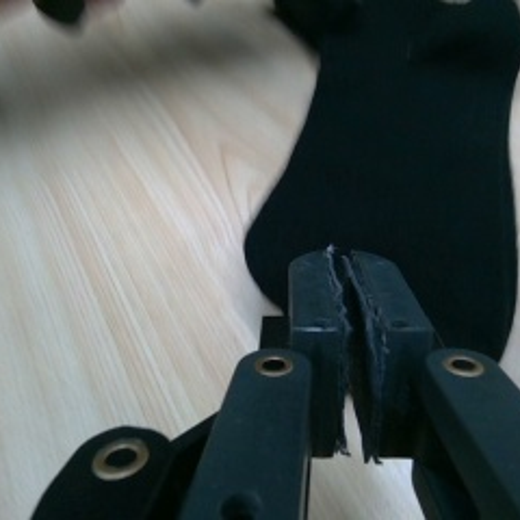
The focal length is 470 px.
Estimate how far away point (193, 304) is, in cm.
16.9
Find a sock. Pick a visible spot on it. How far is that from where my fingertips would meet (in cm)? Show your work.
Where the fingertips would meet: at (335, 287), depth ≈ 11.2 cm
Sock: at (393, 189), depth ≈ 18.7 cm
Forward = object depth - fingertip depth = 18.7 - 11.2 = 7.5 cm
Right of the fingertips ≈ 2.9 cm
Down from the fingertips ≈ -3.4 cm
Total distance = sqrt(forward^2 + right^2 + down^2) = sqrt(7.5^2 + 2.9^2 + (-3.4)^2) = 8.7 cm
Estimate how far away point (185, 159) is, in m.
0.212
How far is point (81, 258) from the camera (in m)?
0.186
